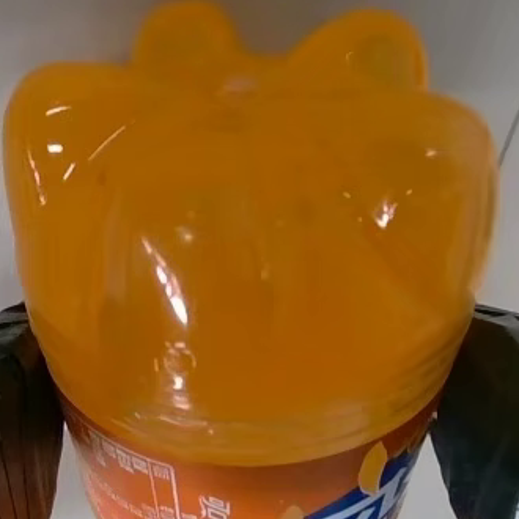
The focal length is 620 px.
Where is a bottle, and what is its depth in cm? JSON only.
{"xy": [253, 233], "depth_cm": 6.0}
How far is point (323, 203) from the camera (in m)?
0.06
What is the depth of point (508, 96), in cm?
10.4
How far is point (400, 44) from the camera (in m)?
0.08
